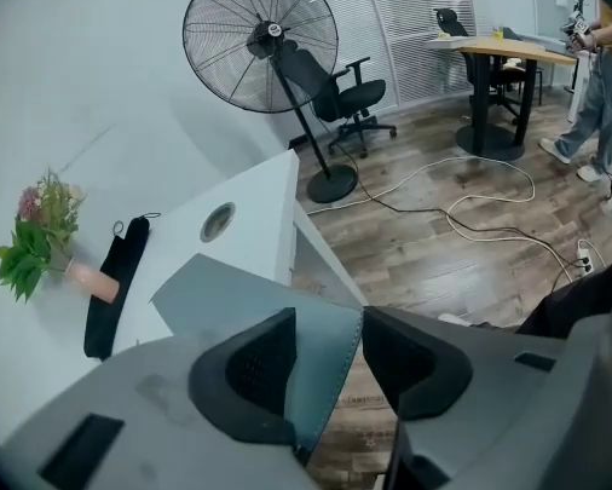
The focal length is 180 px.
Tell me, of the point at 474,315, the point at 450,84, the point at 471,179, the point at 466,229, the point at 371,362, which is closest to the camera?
the point at 371,362

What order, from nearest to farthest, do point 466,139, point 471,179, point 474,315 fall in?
point 474,315 < point 471,179 < point 466,139

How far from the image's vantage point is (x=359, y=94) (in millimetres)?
982

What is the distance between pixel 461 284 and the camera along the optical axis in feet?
2.038

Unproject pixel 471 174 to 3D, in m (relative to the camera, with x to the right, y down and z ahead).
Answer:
(1.003, -0.401, 0.800)

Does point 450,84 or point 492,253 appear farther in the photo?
point 450,84

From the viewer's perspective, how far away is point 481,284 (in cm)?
57.3

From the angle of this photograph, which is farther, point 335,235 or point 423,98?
point 423,98

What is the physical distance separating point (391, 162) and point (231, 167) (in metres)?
1.071

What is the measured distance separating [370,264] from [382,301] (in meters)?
0.193

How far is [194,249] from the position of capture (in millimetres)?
232

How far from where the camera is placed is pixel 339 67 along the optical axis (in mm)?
1225

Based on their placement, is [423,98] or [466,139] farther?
[423,98]

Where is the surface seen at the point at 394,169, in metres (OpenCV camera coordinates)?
(0.607, -0.507, 1.090)

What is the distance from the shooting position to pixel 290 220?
19.4 centimetres

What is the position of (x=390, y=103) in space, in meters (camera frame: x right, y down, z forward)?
(0.864, -1.471, 1.440)

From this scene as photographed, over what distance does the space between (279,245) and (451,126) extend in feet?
5.890

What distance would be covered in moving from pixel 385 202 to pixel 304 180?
0.733 metres

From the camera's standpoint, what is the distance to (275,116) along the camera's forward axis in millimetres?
1601

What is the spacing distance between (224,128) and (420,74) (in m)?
1.935

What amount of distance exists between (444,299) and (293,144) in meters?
1.958

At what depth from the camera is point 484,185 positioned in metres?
0.728

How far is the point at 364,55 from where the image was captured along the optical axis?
1.103m
